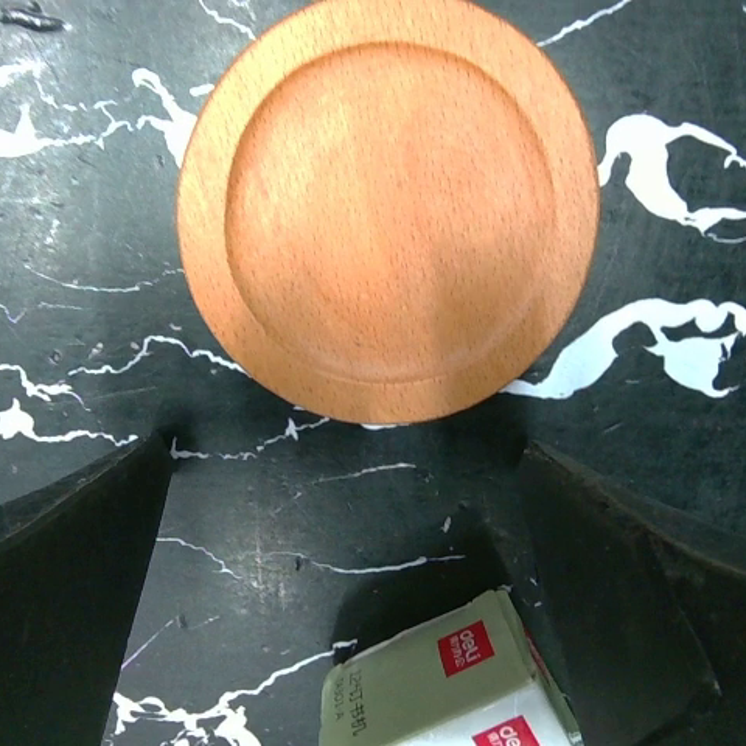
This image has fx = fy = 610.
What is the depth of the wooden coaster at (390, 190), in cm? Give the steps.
Real size ≈ 8.9 cm
Edges: (177, 211), (597, 211)
Size in the image = 597 − 177 = 420 px
Distance from the camera = focal length × real size ÷ size in the image = 610 × 8.9 ÷ 420 = 12.9 cm
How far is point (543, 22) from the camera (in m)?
0.12
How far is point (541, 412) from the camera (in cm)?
14.8
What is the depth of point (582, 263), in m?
0.13
